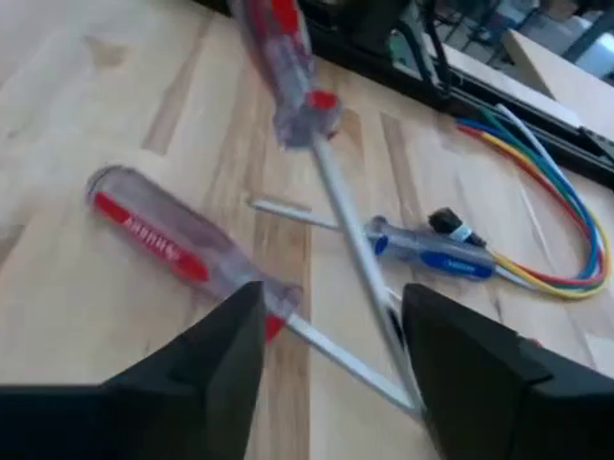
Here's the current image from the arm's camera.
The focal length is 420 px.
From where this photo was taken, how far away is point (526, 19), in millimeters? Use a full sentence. In this image, the depth of point (526, 19) is roughly 2413 mm.
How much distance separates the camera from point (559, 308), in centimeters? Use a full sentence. From the viewpoint of this photo, point (559, 308) is 30.8 cm away.
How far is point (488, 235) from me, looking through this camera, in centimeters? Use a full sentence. The camera sees point (488, 235) at a depth of 32.4 cm.
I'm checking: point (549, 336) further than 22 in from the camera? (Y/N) N
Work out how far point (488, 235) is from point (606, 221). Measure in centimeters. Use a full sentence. Measured point to point, point (488, 235) and point (606, 221) are 21.3 cm apart.
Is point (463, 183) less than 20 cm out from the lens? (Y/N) N
